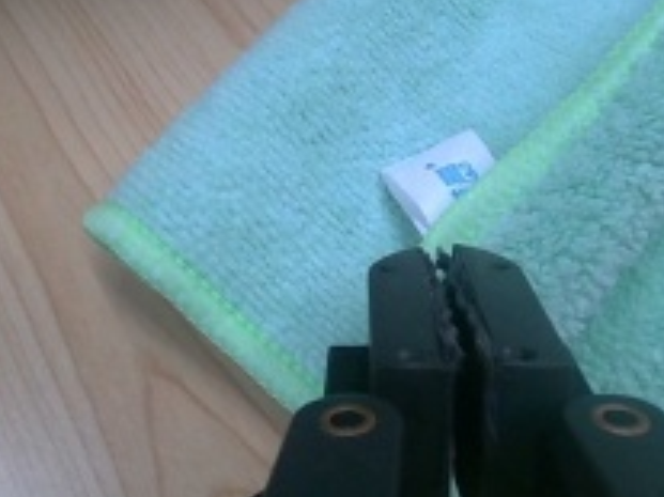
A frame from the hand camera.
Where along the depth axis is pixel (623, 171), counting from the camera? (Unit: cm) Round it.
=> The camera is 12 centimetres from pixel (623, 171).
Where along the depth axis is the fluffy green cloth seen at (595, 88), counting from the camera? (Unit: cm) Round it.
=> The camera is 14 centimetres from the fluffy green cloth seen at (595, 88).
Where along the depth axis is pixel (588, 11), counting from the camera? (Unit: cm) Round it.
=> The camera is 16 centimetres from pixel (588, 11).
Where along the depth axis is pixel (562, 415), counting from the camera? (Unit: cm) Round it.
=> The camera is 7 centimetres from pixel (562, 415).
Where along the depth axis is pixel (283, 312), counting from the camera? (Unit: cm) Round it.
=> The camera is 12 centimetres from pixel (283, 312).
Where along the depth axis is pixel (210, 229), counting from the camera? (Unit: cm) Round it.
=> The camera is 14 centimetres from pixel (210, 229).
